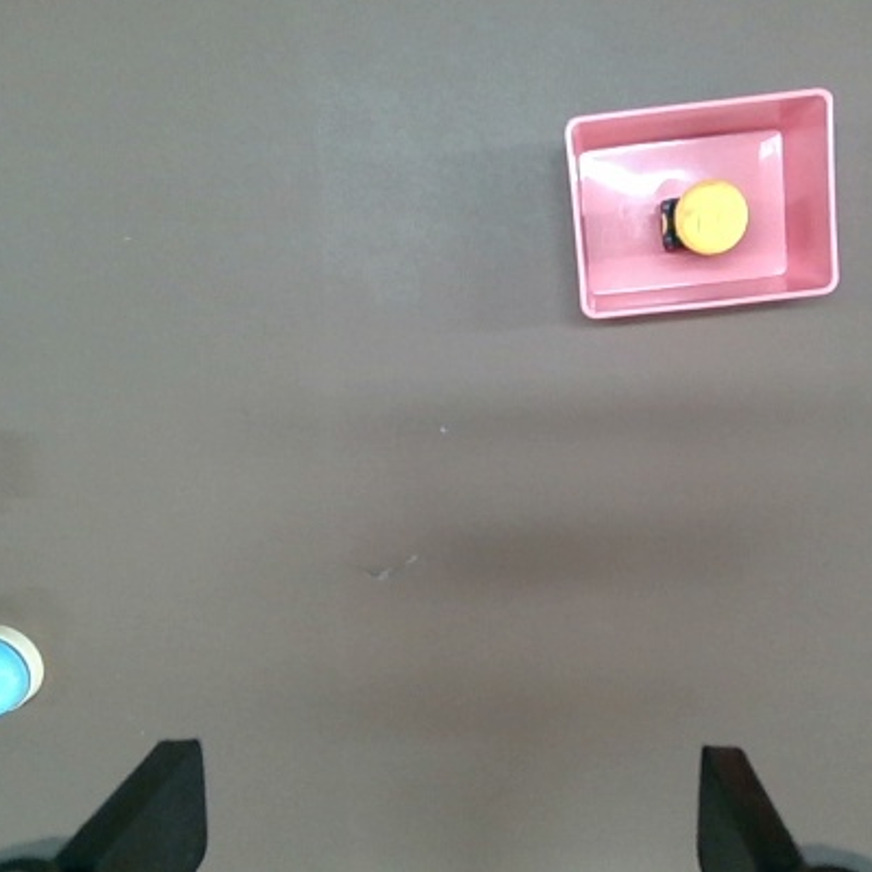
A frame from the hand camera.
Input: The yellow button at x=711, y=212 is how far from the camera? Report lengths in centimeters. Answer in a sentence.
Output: The distance between the lens and the yellow button at x=711, y=212 is 45.1 centimeters.
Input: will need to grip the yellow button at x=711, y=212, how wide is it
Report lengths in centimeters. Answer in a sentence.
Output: In reality, the yellow button at x=711, y=212 is 4.0 centimeters wide.
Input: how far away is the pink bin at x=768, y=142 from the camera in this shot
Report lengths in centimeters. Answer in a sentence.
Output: The z-distance from the camera to the pink bin at x=768, y=142 is 51.7 centimeters.
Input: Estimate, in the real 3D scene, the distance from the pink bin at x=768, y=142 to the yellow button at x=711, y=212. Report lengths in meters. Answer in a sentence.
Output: Between the pink bin at x=768, y=142 and the yellow button at x=711, y=212, the distance is 0.103 meters.
